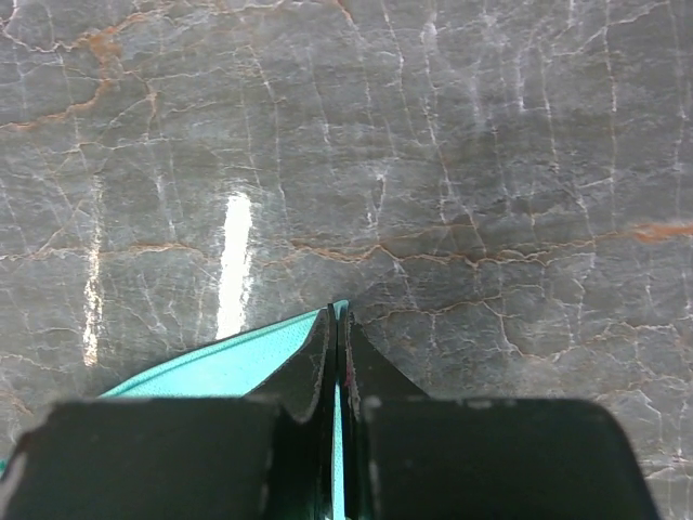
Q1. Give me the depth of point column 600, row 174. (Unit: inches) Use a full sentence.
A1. The camera sees point column 600, row 174 at a depth of 5.2 inches.

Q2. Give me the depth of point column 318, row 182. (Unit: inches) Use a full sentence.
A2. The camera sees point column 318, row 182 at a depth of 5.7 inches.

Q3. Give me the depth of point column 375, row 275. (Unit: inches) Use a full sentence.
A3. The camera sees point column 375, row 275 at a depth of 5.9 inches.

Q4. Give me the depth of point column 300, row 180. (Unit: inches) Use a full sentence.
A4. The camera sees point column 300, row 180 at a depth of 5.7 inches.

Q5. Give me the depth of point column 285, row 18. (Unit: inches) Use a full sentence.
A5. The camera sees point column 285, row 18 at a depth of 5.2 inches.

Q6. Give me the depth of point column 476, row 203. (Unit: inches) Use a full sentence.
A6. The camera sees point column 476, row 203 at a depth of 5.5 inches.

